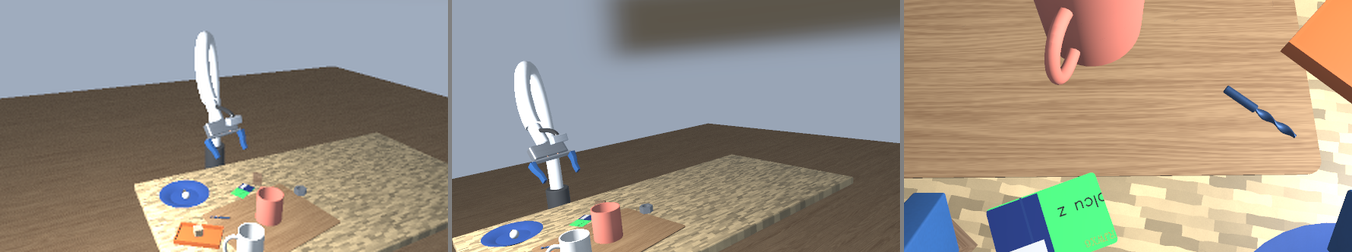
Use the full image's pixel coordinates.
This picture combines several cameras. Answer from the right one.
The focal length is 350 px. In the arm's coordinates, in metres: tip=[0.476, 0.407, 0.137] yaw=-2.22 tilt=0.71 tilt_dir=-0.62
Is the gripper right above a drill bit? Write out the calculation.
Drill bit: at (1260, 112)
Where the gripper would land if lowered vertically: (1124, 225)
Error right in the picture: about 0.104 m
Error up in the picture: about 0.083 m
Picture right, in the arm's axes = (cos(yaw), sin(yaw)) = (cos(-2.22), sin(-2.22)) = (-0.605, -0.797)
Picture up, in the arm's axes = (-sin(yaw), cos(yaw)) = (0.797, -0.605)
Move = error right * picture right + error up * picture up = 0.104 * (-0.605, -0.797) + 0.083 * (0.797, -0.605) = (0.003, -0.133) m
New position = tip + move = (0.476, 0.407) + (0.003, -0.133) = (0.479, 0.274) m
Length of the move = sqrt(0.003^2 + (-0.133)^2) = 0.133 m
Lined up (within 0.02 m)? 0.133 >= 0.02, so no
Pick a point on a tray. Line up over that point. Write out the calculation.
Tray: at (1350, 49)
Where the gripper would land if lowered vertically: (1124, 225)
Error right in the picture: about 0.181 m
Error up in the picture: about 0.135 m
Picture right, in the arm's axes = (cos(yaw), sin(yaw)) = (cos(-2.22), sin(-2.22)) = (-0.605, -0.797)
Picture up, in the arm's axes = (-sin(yaw), cos(yaw)) = (0.797, -0.605)
Move = error right * picture right + error up * picture up = 0.181 * (-0.605, -0.797) + 0.135 * (0.797, -0.605) = (-0.002, -0.226) m
New position = tip + move = (0.476, 0.407) + (-0.002, -0.226) = (0.474, 0.181) m
Length of the move = sqrt((-0.002)^2 + (-0.226)^2) = 0.226 m
Lined up already (within 0.02 m)? 0.226 >= 0.02, so no
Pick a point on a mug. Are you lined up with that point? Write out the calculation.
Mug: at (1089, 14)
Where the gripper would land if lowered vertically: (1124, 225)
Error right in the picture: about -0.022 m
Error up in the picture: about 0.126 m
Picture right, in the arm's axes = (cos(yaw), sin(yaw)) = (cos(-2.22), sin(-2.22)) = (-0.605, -0.797)
Picture up, in the arm's axes = (-sin(yaw), cos(yaw)) = (0.797, -0.605)
Move = error right * picture right + error up * picture up = -0.022 * (-0.605, -0.797) + 0.126 * (0.797, -0.605) = (0.114, -0.059) m
New position = tip + move = (0.476, 0.407) + (0.114, -0.059) = (0.590, 0.348) m
Length of the move = sqrt(0.114^2 + (-0.059)^2) = 0.128 m
Lined up (within 0.02 m)? 0.128 >= 0.02, so no
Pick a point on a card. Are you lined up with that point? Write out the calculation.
Card: at (1051, 227)
Where the gripper would land if lowered vertically: (1124, 225)
Error right in the picture: about -0.054 m
Error up in the picture: about -0.002 m
Picture right, in the arm's axes = (cos(yaw), sin(yaw)) = (cos(-2.22), sin(-2.22)) = (-0.605, -0.797)
Picture up, in the arm's axes = (-sin(yaw), cos(yaw)) = (0.797, -0.605)
Move = error right * picture right + error up * picture up = -0.054 * (-0.605, -0.797) + (-0.002) * (0.797, -0.605) = (0.031, 0.044) m
New position = tip + move = (0.476, 0.407) + (0.031, 0.044) = (0.507, 0.451) m
Length of the move = sqrt(0.031^2 + 0.044^2) = 0.054 m
Lined up (within 0.02 m)? 0.054 >= 0.02, so no
